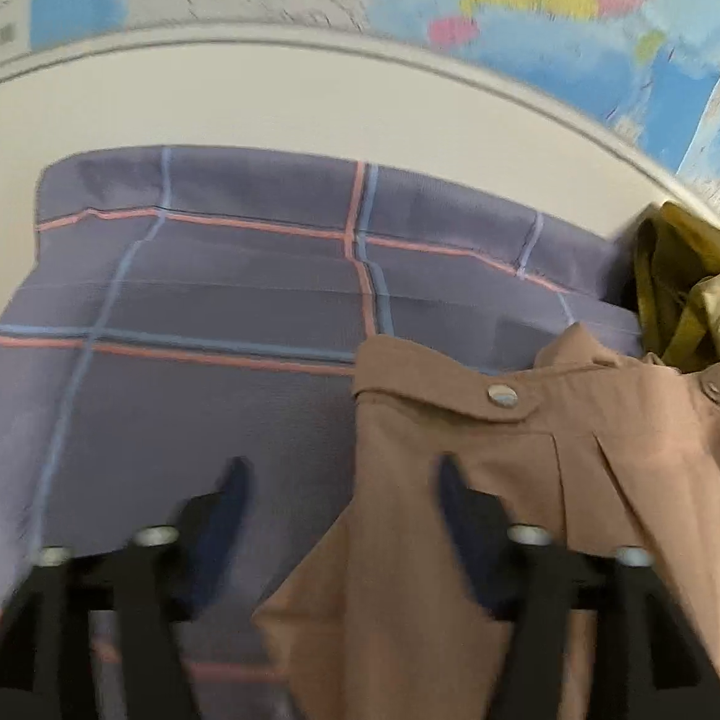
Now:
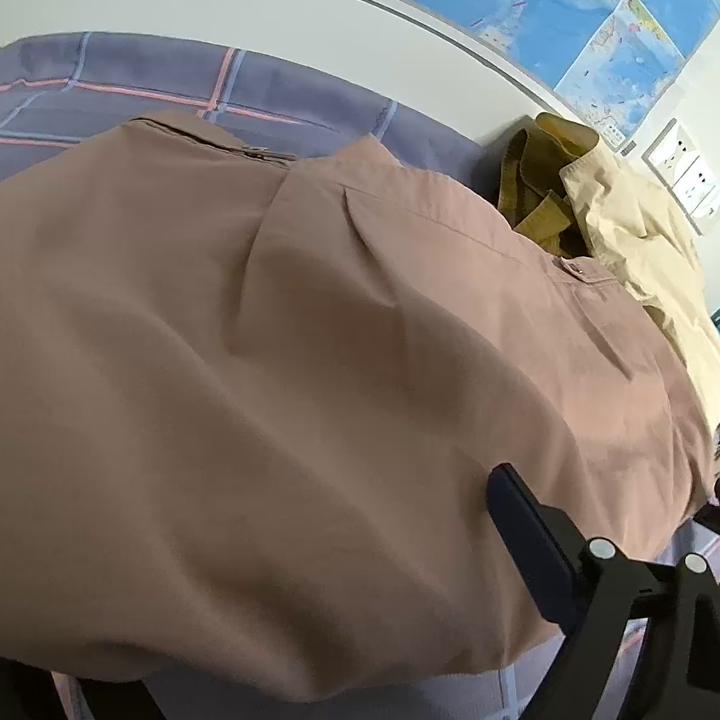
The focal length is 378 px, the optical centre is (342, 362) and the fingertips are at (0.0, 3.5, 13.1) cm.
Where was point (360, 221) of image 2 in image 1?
[624, 482]
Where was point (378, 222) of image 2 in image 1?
[630, 472]
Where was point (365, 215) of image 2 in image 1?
[623, 470]
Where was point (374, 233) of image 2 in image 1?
[634, 491]
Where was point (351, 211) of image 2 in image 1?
[614, 473]
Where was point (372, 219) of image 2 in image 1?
[627, 472]
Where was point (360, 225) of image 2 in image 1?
[626, 489]
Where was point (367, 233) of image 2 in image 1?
[632, 497]
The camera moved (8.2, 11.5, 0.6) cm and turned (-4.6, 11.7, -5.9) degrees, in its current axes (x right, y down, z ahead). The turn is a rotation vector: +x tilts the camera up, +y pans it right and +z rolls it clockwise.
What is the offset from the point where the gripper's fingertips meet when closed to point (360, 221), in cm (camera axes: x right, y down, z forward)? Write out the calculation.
In image 1: (624, 482)
Lens distortion: too large to triangulate
Estimated depth ≈ 14.4 cm
Right of the camera ≈ 0.7 cm
Down from the camera ≈ -5.7 cm
Offset = (right, down, depth) - fingertips = (0.7, -5.7, 14.4) - (0.0, 3.5, 13.1) = (0.7, -9.2, 1.3) cm
If I closed now, would that point be between the fingertips? no
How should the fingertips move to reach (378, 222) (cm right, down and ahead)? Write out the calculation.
In image 1: (630, 472)
Lens distortion: too large to triangulate
Estimated depth ≈ 14.9 cm
Right of the camera ≈ 1.5 cm
Down from the camera ≈ -5.8 cm
Offset = (right, down, depth) - fingertips = (1.5, -5.8, 14.9) - (0.0, 3.5, 13.1) = (1.5, -9.3, 1.8) cm
If I closed now, would that point be between the fingertips? no
